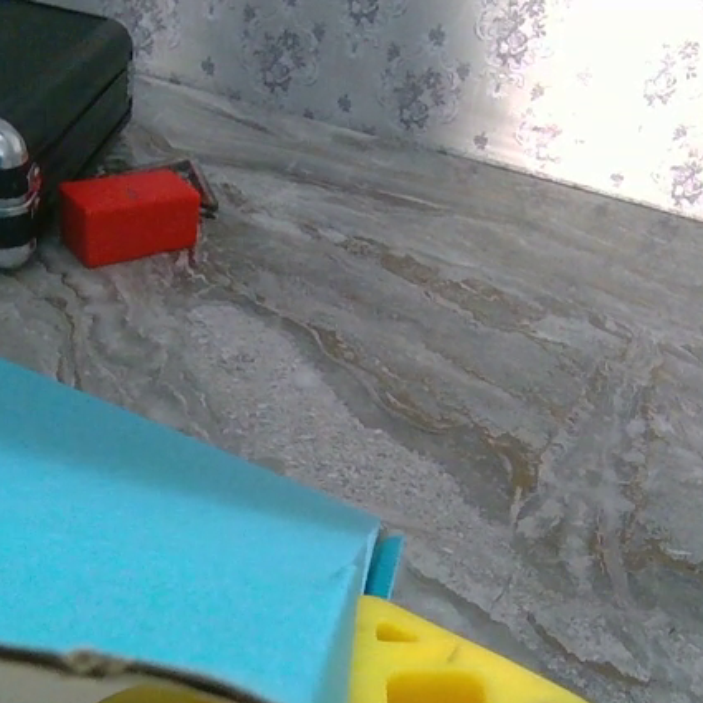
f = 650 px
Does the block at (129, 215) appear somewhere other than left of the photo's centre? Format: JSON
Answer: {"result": "no"}
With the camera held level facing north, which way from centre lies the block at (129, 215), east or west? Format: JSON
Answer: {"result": "west"}
